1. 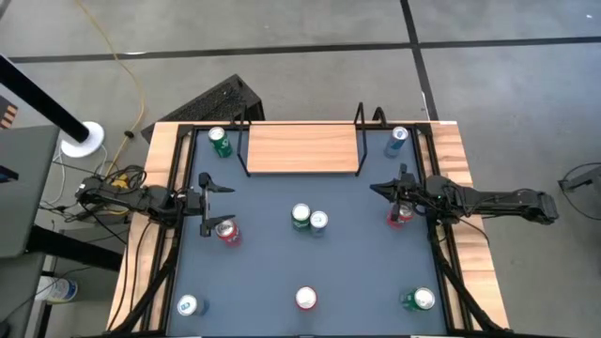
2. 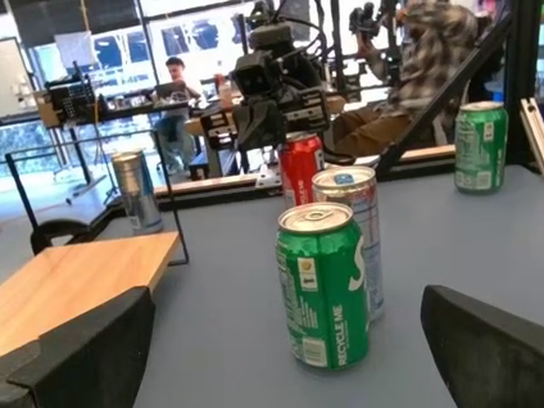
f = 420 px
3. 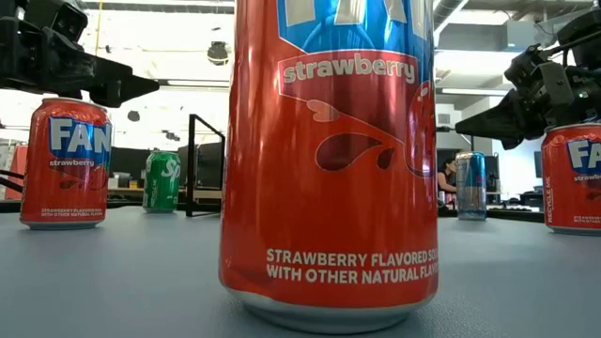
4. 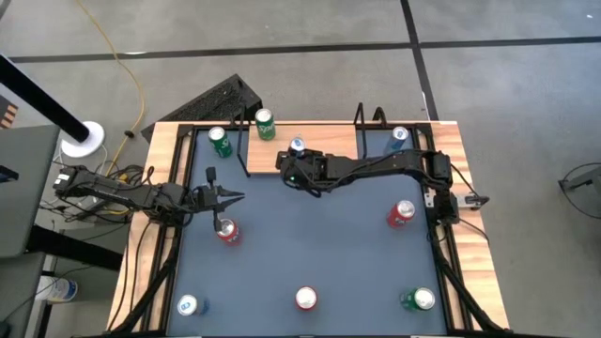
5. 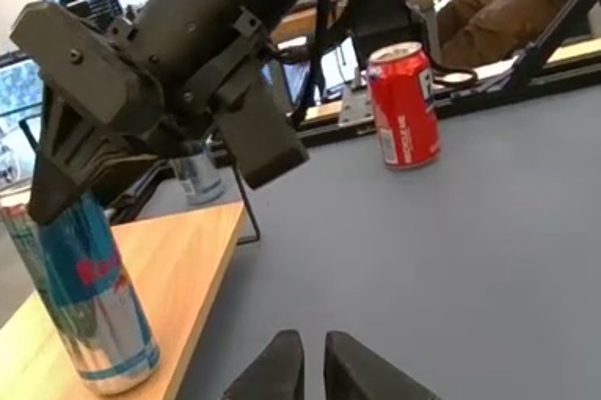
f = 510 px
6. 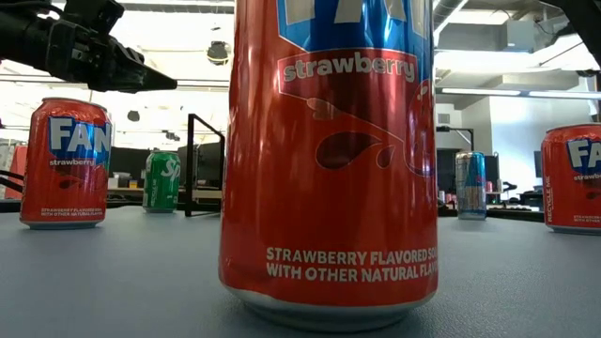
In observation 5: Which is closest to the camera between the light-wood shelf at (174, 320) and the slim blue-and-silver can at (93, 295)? The slim blue-and-silver can.
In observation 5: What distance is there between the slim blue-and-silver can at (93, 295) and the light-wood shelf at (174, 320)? 9.2 cm.
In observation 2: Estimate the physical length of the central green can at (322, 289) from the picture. 12.9 cm.
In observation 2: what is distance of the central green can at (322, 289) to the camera 29.6 cm.
